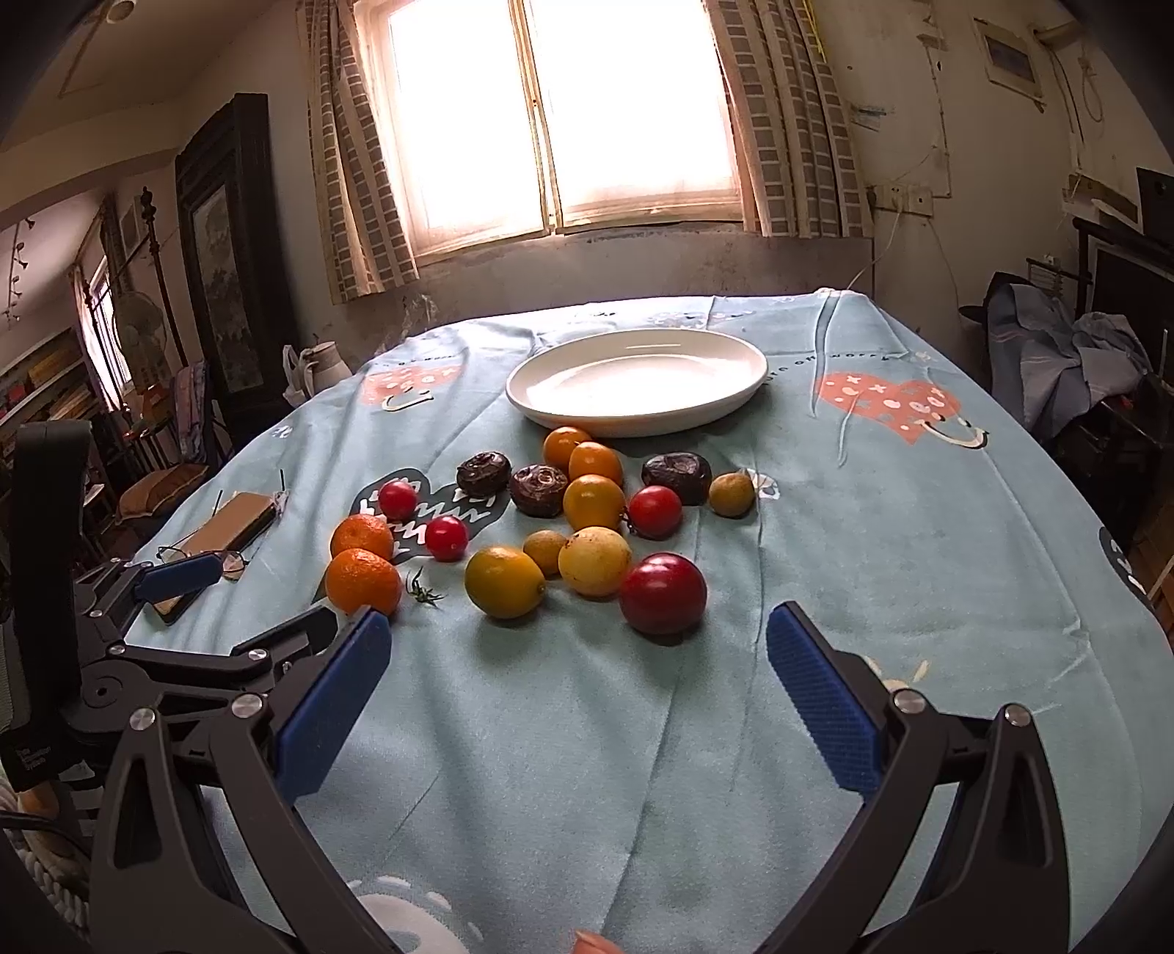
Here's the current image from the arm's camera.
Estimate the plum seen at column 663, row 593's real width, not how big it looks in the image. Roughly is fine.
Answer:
4 centimeters
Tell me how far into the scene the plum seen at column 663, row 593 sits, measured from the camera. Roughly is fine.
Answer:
19 centimeters
